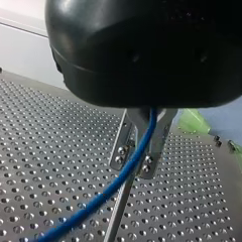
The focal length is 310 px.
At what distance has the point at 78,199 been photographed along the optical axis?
336 millimetres

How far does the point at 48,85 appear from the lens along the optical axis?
2.267ft

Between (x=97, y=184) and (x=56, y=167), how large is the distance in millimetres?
55

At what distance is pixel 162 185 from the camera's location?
0.41 meters

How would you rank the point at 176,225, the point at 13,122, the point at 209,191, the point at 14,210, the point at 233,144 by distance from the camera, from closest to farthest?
the point at 14,210, the point at 176,225, the point at 209,191, the point at 13,122, the point at 233,144

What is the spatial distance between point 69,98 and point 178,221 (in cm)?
38.0

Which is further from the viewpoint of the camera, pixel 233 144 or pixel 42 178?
pixel 233 144

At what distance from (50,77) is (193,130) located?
673mm

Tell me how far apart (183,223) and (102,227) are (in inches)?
3.91

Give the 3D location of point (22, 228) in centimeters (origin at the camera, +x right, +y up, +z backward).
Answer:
(-8.9, -9.7, -27.6)

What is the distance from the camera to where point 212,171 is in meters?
0.50

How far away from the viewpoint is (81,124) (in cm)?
53.3

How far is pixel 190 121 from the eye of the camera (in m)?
0.69

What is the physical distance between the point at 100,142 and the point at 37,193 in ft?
0.57

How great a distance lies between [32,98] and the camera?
589 millimetres

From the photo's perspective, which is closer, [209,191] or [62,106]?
[209,191]

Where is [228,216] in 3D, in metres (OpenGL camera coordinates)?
(0.136, -0.121, -0.383)

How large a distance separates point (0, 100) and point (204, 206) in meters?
0.38

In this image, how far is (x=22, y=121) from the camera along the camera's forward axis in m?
0.48

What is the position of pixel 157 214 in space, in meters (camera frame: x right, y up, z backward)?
(0.042, -0.107, -0.347)

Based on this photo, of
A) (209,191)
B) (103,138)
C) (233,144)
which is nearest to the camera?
(209,191)

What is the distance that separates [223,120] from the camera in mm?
791

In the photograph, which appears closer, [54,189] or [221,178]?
[54,189]
